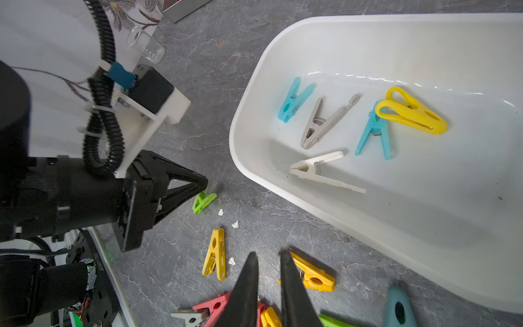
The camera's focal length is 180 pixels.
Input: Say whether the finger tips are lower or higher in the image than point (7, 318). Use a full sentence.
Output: The finger tips are higher in the image.
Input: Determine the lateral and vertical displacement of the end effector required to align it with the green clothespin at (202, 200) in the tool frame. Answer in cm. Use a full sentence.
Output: To center the green clothespin at (202, 200) on the tool axis, the gripper moves 9.0 cm left and 7.7 cm down.
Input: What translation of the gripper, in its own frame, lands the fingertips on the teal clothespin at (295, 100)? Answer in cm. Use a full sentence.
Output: In the gripper's own frame, the offset from the fingertips to the teal clothespin at (295, 100) is 3.5 cm right, 4.6 cm up and 17.2 cm forward.
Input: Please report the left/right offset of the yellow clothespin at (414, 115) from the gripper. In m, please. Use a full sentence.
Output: With respect to the gripper tips, the lateral displacement of the yellow clothespin at (414, 115) is 0.131 m right.
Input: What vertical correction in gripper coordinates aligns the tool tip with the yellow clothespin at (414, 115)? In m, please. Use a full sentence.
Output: The up/down offset of the yellow clothespin at (414, 115) from the tool axis, in the gripper frame, is 0.047 m up.
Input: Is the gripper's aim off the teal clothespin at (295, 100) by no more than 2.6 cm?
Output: no
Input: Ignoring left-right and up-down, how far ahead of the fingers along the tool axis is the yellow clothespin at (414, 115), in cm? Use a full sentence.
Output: The approach depth from the fingertips to the yellow clothespin at (414, 115) is about 10.0 cm.
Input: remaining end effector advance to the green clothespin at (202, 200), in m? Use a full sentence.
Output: To be level with the green clothespin at (202, 200), the gripper must still advance 0.144 m.
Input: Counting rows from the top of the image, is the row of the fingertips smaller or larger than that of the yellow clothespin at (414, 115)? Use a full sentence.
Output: The row number is larger for the fingertips.
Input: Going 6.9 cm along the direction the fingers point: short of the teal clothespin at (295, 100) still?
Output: yes
